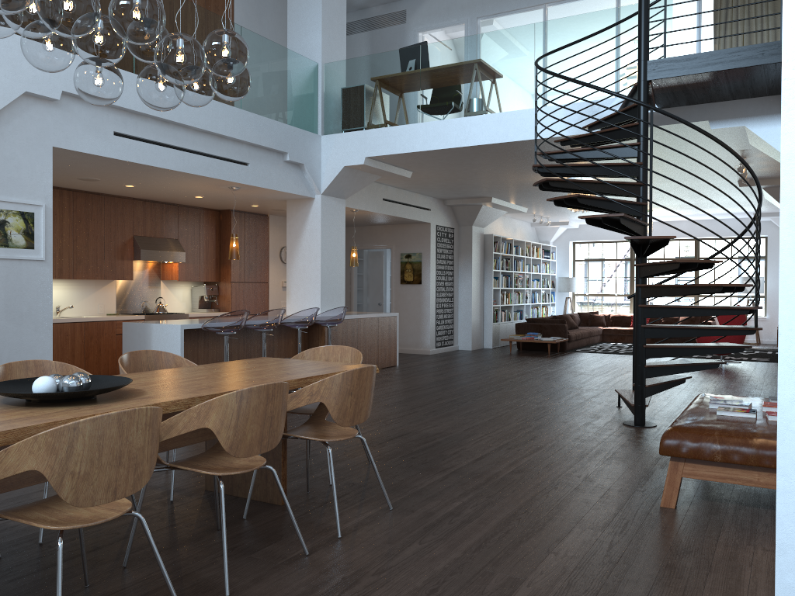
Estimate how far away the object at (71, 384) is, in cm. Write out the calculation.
Endpoints: (58, 385), (82, 385)
True size ≈ 10.7 cm
Apparent size = 82 − 58 = 24 px
Focal length ≈ 690 px
Distance = focal length × true size ÷ apparent size = 690 × 10.7 ÷ 24 = 307.6 cm
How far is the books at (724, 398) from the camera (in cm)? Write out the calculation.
Endpoints: (709, 397), (744, 398)
True size ≈ 25.0 cm
Apparent size = √((744 − 709)² + (398 − 397)²) = 35 px
Distance = focal length × true size ÷ apparent size = 690 × 25.0 ÷ 35 = 492.9 cm
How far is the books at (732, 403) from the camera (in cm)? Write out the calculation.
Endpoints: (709, 404), (750, 404)
True size ≈ 28.4 cm
Apparent size = 750 − 709 = 41 px
Distance = focal length × true size ÷ apparent size = 690 × 28.4 ÷ 41 = 478.0 cm
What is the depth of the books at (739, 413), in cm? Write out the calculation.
Endpoints: (716, 410), (756, 413)
True size ≈ 25.6 cm
Apparent size = √((756 − 716)² + (413 − 410)²) = 40 px
Distance = focal length × true size ÷ apparent size = 690 × 25.6 ÷ 40 = 441.6 cm
